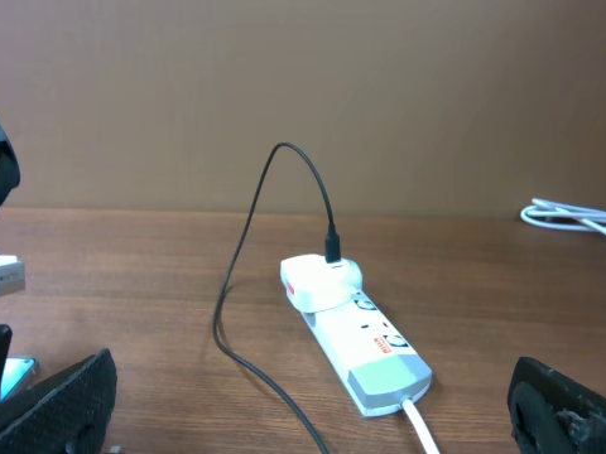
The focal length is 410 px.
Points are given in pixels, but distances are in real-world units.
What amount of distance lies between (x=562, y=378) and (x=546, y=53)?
2.013 ft

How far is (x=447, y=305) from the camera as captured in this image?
0.432 metres

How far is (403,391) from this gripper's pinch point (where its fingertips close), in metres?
0.233

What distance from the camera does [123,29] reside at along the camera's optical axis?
55.5 centimetres

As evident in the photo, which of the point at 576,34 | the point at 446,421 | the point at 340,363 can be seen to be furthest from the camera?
the point at 576,34

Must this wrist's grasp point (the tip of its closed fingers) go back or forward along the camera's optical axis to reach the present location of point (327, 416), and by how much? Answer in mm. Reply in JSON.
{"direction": "forward", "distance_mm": 207}

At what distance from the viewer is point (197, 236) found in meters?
0.572

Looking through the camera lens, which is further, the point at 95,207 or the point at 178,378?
the point at 95,207

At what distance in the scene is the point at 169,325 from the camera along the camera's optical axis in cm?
39.7

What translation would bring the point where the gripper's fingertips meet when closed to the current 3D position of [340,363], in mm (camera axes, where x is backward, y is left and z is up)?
(-236, -28, -76)

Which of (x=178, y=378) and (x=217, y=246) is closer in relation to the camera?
(x=178, y=378)

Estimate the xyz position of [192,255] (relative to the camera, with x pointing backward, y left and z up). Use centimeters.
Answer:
(-52.2, 14.0, -3.6)

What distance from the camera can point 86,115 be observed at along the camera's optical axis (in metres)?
0.606

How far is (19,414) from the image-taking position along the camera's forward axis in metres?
0.066

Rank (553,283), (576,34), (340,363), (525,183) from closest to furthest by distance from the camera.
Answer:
(340,363), (553,283), (576,34), (525,183)

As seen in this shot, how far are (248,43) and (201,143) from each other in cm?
15.9

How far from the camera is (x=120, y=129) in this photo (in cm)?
61.3

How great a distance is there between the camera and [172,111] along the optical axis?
23.60 inches

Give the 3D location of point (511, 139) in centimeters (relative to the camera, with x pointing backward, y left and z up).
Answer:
(-60.1, -31.2, 13.1)

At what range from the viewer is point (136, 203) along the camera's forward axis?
66.4 centimetres

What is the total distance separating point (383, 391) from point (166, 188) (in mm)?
484

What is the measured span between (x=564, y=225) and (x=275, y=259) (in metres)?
0.449

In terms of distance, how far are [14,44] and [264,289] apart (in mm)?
491

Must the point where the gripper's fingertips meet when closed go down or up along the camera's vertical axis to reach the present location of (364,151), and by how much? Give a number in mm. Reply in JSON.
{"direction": "up", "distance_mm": 148}

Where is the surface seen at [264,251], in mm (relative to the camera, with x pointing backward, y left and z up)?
(-535, 50, -32)

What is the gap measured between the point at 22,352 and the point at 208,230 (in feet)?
0.900
